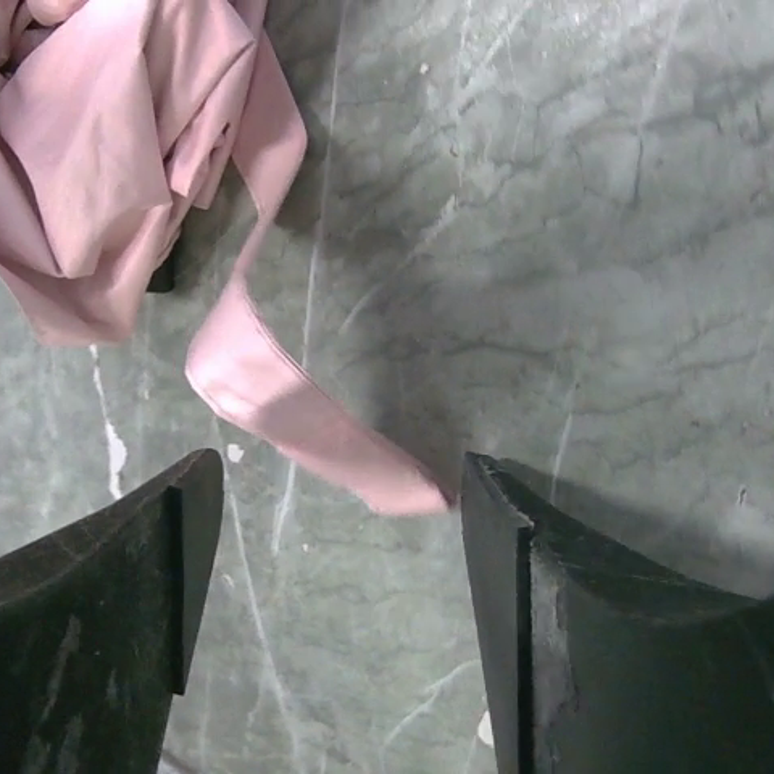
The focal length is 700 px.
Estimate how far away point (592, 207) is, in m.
0.125
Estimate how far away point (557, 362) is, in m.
0.136
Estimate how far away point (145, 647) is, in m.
0.099
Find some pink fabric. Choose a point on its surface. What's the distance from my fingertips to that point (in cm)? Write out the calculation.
Where the fingertips would meet: at (342, 471), depth: about 14.9 cm
Pink fabric: at (68, 152), depth: about 15.3 cm
Ahead = object depth - fingertip depth = 15.3 - 14.9 = 0.4 cm
Right of the fingertips: about -6.0 cm
Down from the fingertips: about -7.0 cm
Total distance = sqrt(ahead^2 + right^2 + down^2) = sqrt(0.4^2 + (-6.0)^2 + (-7.0)^2) = 9.2 cm
